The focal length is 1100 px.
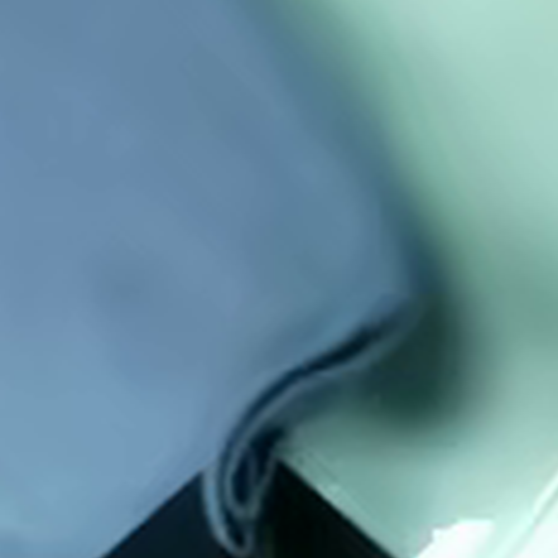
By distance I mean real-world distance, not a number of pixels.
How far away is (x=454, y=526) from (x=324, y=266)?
51mm

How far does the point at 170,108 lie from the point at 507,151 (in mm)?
60

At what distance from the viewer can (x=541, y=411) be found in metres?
0.168

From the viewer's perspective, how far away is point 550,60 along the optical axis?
0.450ft

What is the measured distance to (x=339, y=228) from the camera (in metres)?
0.175

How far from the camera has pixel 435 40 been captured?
0.486ft

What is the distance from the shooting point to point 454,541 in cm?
19.2

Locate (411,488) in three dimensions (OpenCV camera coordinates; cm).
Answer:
(2.3, 3.6, 19.3)

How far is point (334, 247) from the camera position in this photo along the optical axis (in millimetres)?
177

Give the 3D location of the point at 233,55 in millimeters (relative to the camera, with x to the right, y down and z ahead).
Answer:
(-7, -35, 171)

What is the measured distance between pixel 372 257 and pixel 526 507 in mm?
48

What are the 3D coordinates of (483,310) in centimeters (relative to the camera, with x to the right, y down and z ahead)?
(3.0, 0.5, 16.6)

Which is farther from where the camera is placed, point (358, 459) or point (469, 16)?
point (358, 459)

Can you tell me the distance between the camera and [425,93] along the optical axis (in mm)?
154

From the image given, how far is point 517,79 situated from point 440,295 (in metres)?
0.040

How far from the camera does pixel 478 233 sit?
16.0 centimetres

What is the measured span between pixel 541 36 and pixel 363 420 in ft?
0.262

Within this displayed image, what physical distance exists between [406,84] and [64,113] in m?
0.070

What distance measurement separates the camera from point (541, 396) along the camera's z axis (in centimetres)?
16.7
